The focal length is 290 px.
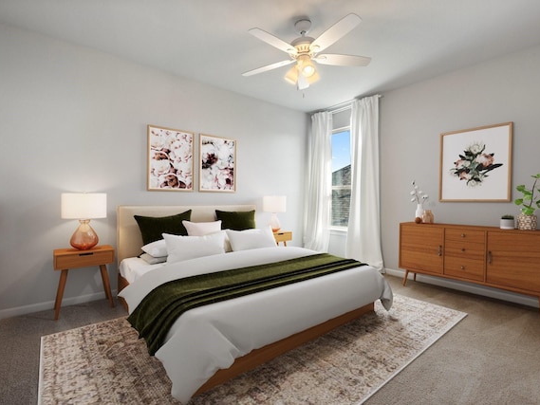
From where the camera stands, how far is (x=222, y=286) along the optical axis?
2106 mm

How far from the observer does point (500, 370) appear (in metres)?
2.00

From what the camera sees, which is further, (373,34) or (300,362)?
(373,34)

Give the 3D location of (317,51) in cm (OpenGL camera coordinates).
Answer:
(43, 138, -266)

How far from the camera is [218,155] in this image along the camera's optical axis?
426 cm

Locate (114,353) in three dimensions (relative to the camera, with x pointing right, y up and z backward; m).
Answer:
(-1.15, -1.11, -2.12)

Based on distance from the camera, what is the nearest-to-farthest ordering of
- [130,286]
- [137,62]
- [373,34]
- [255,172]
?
1. [130,286]
2. [373,34]
3. [137,62]
4. [255,172]

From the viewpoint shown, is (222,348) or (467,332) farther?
(467,332)

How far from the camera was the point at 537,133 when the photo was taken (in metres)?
3.16

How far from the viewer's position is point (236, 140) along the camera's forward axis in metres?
4.50

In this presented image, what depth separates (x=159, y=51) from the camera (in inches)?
127

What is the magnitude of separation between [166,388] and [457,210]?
3767 mm

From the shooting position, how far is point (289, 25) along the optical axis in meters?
2.72

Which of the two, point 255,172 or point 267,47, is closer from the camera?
point 267,47

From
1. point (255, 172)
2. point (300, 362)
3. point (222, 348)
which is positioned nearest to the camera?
point (222, 348)

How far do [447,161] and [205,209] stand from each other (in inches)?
128

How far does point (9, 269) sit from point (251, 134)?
11.3 feet

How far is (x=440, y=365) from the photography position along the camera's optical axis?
6.73 ft

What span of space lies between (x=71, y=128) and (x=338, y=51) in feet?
9.83

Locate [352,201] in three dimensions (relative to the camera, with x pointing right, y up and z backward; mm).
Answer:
(1328, 16, -4726)

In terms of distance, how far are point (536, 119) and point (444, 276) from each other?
195 centimetres

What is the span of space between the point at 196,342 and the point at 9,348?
169 centimetres

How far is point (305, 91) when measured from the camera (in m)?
4.43
